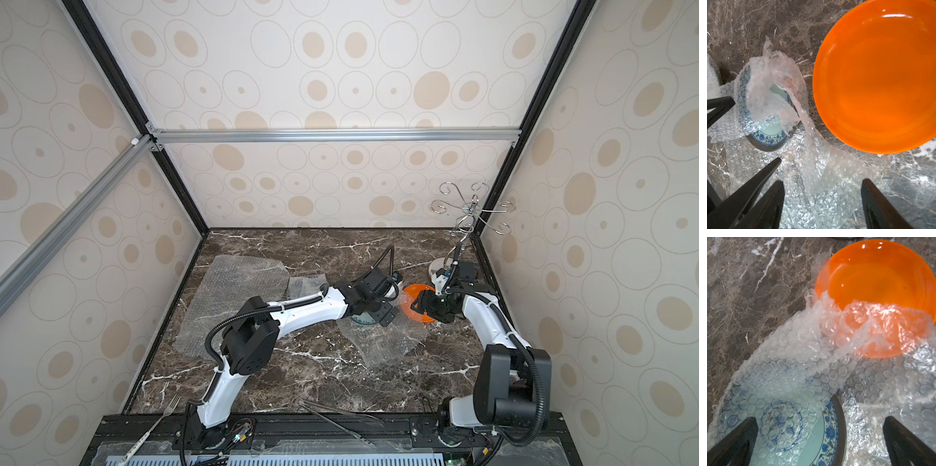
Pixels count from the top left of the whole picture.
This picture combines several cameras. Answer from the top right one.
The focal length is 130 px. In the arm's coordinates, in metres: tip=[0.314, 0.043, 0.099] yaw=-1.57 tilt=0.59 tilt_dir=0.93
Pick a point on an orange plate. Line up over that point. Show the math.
Orange plate: pixel (891, 79)
Going straight down, the gripper lands at: (854, 145)
Gap right in the picture ≈ 0.040 m
Gap up in the picture ≈ 0.079 m
Picture right, in the arm's axes = (cos(yaw), sin(yaw)) = (cos(-1.57), sin(-1.57)) = (0.001, -1.000)
Picture up, in the arm's axes = (-sin(yaw), cos(yaw)) = (1.000, 0.001)
Move = gap right × picture right + gap up × picture up = 0.040 × (0.001, -1.000) + 0.079 × (1.000, 0.001) = (0.079, -0.040) m
New position = tip + move = (0.314, 0.043) + (0.079, -0.040) = (0.393, 0.003) m
Length of the move = √(0.079² + (-0.040)²) = 0.089 m
Lined up before the move (within 0.02 m)? 0.089 ≥ 0.02, so no
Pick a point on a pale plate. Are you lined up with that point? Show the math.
Pale plate: pixel (770, 128)
Going straight down, the gripper lands at: (854, 145)
Gap right in the picture ≈ -0.159 m
Gap up in the picture ≈ 0.005 m
Picture right, in the arm's axes = (cos(yaw), sin(yaw)) = (cos(-1.57), sin(-1.57)) = (0.001, -1.000)
Picture up, in the arm's axes = (-sin(yaw), cos(yaw)) = (1.000, 0.001)
Move = gap right × picture right + gap up × picture up = -0.159 × (0.001, -1.000) + 0.005 × (1.000, 0.001) = (0.005, 0.159) m
New position = tip + move = (0.314, 0.043) + (0.005, 0.159) = (0.319, 0.202) m
Length of the move = √(0.005² + 0.159²) = 0.159 m
Lined up (within 0.02 m)? 0.159 ≥ 0.02, so no
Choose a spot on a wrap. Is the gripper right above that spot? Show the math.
Wrap: pixel (818, 198)
Going straight down, the gripper lands at: (854, 145)
Gap right in the picture ≈ -0.058 m
Gap up in the picture ≈ -0.098 m
Picture right, in the arm's axes = (cos(yaw), sin(yaw)) = (cos(-1.57), sin(-1.57)) = (0.001, -1.000)
Picture up, in the arm's axes = (-sin(yaw), cos(yaw)) = (1.000, 0.001)
Move = gap right × picture right + gap up × picture up = -0.058 × (0.001, -1.000) + (-0.098) × (1.000, 0.001) = (-0.098, 0.058) m
New position = tip + move = (0.314, 0.043) + (-0.098, 0.058) = (0.216, 0.101) m
Length of the move = √((-0.098)² + 0.058²) = 0.114 m
Lined up (within 0.02 m)? 0.114 ≥ 0.02, so no
